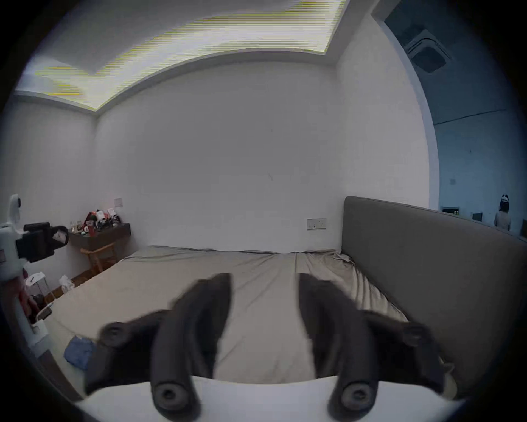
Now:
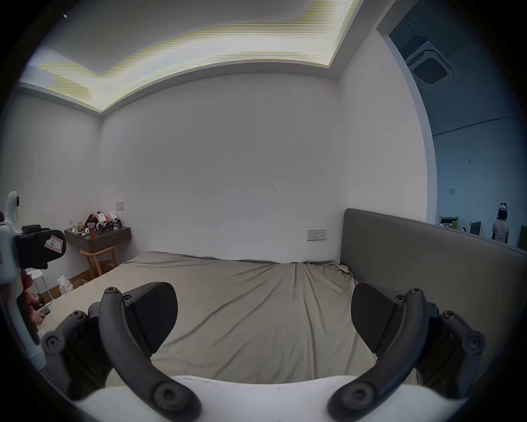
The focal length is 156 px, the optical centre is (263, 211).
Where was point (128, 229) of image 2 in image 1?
[127, 225]
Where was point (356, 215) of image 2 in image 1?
[357, 203]
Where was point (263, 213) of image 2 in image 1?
[261, 203]
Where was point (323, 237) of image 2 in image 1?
[323, 226]
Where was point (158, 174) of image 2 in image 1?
[154, 168]
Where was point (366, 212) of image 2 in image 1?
[366, 200]
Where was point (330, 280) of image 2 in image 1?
[331, 270]
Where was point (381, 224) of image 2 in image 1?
[381, 211]
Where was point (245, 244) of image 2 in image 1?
[243, 235]
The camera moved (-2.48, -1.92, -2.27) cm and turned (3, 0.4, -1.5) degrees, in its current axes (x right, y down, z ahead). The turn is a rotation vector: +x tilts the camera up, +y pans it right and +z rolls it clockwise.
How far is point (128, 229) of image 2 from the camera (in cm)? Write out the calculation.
Same point in image 1: (127, 225)
Lens distortion: too large to triangulate
Estimated depth ≈ 136.4 cm
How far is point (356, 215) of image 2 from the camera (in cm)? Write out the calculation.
Same point in image 1: (357, 203)
Lens distortion: too large to triangulate
Estimated depth ≈ 105.2 cm
